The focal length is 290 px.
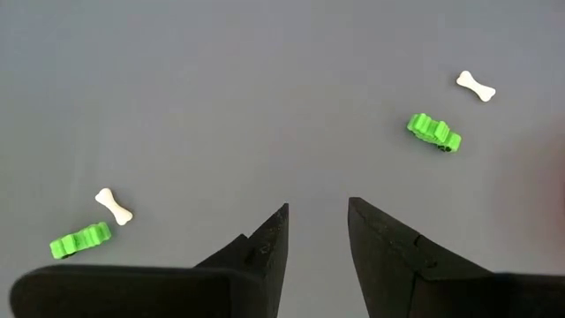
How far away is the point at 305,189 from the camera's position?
0.182 metres

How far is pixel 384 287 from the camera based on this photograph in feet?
0.239

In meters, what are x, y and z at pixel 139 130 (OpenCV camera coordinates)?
(-0.092, -0.020, 0.180)

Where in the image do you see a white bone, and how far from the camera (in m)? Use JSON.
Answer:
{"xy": [476, 86], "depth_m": 0.187}

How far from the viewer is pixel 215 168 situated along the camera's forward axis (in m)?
0.181

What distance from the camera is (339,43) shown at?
18.7cm

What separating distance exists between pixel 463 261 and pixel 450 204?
0.143m

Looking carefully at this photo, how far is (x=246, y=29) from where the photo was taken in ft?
0.608

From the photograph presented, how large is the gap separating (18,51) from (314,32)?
7.45 inches

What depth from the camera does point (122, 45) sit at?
182 millimetres

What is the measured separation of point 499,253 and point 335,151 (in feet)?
0.417

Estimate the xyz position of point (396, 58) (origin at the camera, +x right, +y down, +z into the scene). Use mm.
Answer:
(74, -68, 188)

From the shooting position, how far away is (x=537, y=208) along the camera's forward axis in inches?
7.40

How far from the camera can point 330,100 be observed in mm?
185

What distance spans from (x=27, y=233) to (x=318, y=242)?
18.0cm
